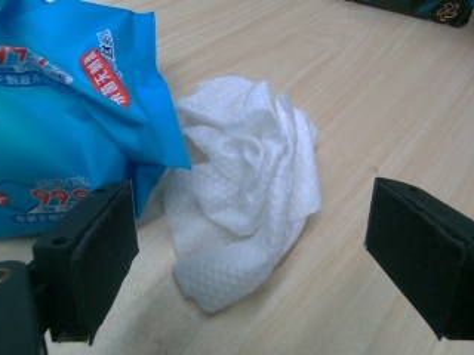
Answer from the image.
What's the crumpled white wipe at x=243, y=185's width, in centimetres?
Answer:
7 cm
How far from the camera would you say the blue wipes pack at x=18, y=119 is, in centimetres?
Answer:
11 cm
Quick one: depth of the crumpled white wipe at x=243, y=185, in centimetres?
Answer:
15 cm
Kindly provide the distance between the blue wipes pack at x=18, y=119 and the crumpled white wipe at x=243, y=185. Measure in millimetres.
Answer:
92 mm
